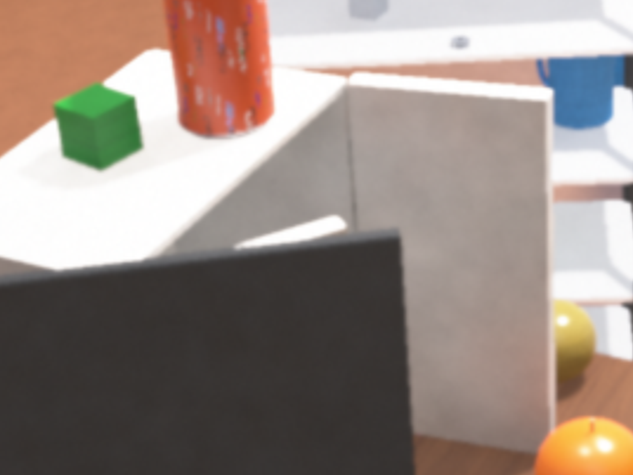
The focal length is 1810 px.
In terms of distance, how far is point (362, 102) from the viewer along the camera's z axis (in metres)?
1.234

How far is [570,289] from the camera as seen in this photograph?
249.0 cm

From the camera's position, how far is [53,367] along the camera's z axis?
27.48 inches

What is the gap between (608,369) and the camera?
4.656 ft

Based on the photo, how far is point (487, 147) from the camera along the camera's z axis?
1216 mm

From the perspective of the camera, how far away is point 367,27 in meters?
2.410

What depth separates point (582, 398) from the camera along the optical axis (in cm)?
138.9

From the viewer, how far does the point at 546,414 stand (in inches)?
51.42

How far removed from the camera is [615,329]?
272.6 cm
